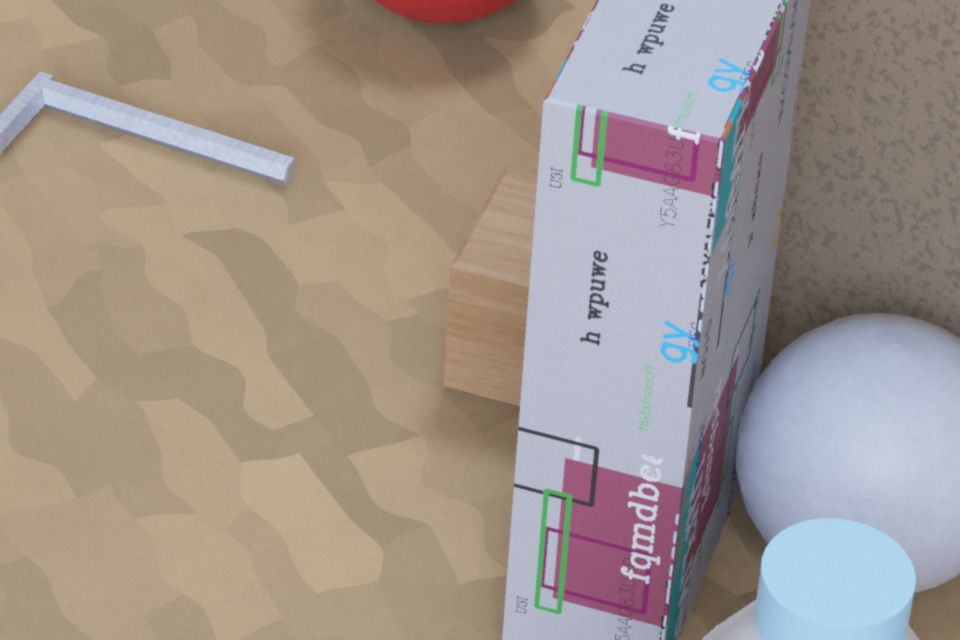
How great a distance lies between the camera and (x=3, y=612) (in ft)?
2.76

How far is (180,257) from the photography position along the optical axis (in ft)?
3.09

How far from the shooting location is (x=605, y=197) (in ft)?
2.44

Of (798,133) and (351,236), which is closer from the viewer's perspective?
(798,133)

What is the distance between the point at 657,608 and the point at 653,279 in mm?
95

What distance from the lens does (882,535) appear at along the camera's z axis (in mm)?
709

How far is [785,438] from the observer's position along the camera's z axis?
82.5cm

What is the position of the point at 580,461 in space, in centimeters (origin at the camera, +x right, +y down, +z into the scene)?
(2.2, 3.1, 79.4)

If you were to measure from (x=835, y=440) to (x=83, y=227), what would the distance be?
23.2 cm

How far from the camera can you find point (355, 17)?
1.02m

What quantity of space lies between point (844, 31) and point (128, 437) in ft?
0.67

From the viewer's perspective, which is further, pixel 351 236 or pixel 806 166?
pixel 351 236

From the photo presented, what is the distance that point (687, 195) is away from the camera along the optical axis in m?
0.74

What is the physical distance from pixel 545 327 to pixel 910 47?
0.12m

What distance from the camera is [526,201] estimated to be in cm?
90.0

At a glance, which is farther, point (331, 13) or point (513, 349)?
point (331, 13)

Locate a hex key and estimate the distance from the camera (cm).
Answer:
(141,128), 97.4 cm

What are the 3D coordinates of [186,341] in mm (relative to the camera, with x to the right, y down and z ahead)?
(-74, 5, 917)
